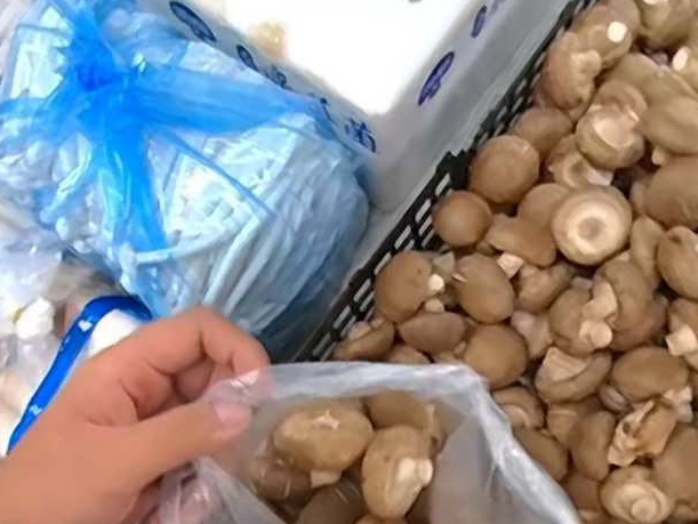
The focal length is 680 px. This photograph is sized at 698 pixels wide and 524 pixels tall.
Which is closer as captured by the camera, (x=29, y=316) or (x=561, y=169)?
(x=29, y=316)

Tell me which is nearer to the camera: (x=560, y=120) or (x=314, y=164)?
(x=314, y=164)

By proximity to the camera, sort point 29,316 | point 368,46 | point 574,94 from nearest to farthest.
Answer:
point 29,316
point 368,46
point 574,94

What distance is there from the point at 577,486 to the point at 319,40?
0.358m

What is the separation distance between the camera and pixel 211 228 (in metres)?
0.429

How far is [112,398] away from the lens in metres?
0.262

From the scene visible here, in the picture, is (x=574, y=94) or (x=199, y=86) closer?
(x=199, y=86)

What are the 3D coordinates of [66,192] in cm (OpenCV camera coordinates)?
(-18.3, -4.1, 45.3)

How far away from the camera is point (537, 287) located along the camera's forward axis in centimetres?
49.4

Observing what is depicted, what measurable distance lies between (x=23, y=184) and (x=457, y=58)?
310 mm

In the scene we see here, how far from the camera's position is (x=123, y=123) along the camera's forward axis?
1.343 feet

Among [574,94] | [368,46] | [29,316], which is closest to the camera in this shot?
[29,316]

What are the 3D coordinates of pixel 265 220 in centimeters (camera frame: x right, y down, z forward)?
(-5.2, -2.2, 43.3)

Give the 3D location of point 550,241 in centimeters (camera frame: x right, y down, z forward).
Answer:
(14.1, -1.0, 49.9)

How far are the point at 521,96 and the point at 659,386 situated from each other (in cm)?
24.5

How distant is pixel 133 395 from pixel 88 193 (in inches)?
8.88

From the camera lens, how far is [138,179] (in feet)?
1.425

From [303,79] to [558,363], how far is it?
26.8 cm

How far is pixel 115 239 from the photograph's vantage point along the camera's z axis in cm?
43.2

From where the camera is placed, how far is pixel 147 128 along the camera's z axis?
16.89 inches

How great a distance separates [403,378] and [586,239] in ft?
0.802

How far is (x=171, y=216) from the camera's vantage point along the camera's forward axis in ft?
1.428

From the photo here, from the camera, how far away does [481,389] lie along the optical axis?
1.017ft
